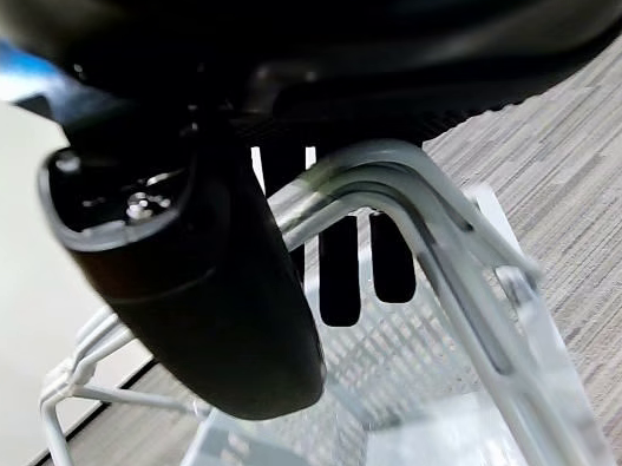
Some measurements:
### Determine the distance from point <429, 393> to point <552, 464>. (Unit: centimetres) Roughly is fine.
Just about 27 centimetres.

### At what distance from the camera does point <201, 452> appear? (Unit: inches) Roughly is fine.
The camera is 11 inches from point <201, 452>.

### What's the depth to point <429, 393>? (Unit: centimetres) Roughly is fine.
39 centimetres.

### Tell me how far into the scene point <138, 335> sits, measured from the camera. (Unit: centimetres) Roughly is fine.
I'd say 6 centimetres.

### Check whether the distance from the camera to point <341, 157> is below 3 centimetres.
No

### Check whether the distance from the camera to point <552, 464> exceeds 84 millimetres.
Yes

